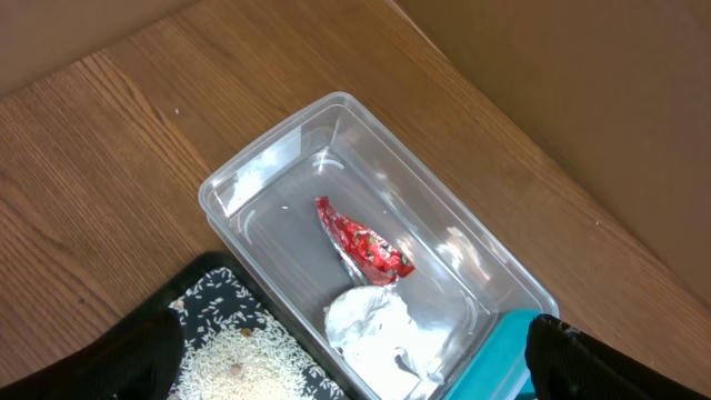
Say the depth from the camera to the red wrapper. The depth is 403 mm.
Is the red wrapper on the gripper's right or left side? Pretty sure it's right.
